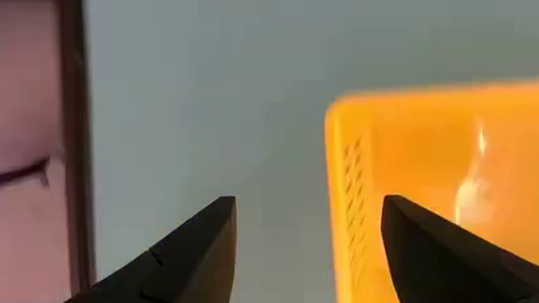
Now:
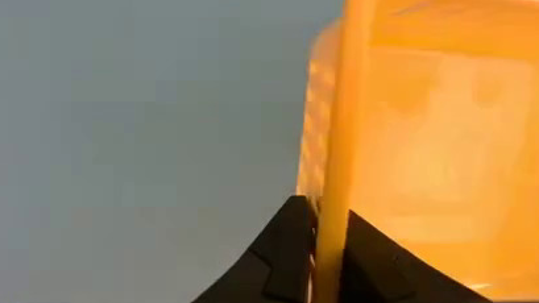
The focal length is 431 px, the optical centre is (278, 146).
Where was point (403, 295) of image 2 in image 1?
on the gripper
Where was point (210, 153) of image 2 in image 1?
[322, 10]
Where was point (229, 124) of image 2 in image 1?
out of view
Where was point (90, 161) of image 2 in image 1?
[205, 10]
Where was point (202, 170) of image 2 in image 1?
[312, 28]
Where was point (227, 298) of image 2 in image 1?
on the gripper
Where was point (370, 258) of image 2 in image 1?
on the gripper
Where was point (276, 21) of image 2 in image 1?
out of view
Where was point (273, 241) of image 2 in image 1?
on the gripper
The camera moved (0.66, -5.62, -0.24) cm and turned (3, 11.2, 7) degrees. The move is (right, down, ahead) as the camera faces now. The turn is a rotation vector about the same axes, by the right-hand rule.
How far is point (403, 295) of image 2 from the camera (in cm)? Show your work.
In image 1: it moves with the camera, so can't triangulate
Depth by eye: about 6.2 cm
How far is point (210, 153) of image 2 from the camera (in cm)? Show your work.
In image 1: (322, 10)
Lens distortion: small
Corrected for the turn = (322, 10) rotated by (-3, -11.2, -7) degrees = (222, 35)
Parallax in y = 35 - 153 = -118 px
Pixels from centre = 35 - 146 = -111 px
Depth = (focal length * move down - pixels from centre * move ahead) / parallax = (431 * (-5.62) - (-111) * (-0.24)) / (-118) = (-2422.22 - 26.64) / (-118) = -2448.86 / (-118) = 20.8 cm
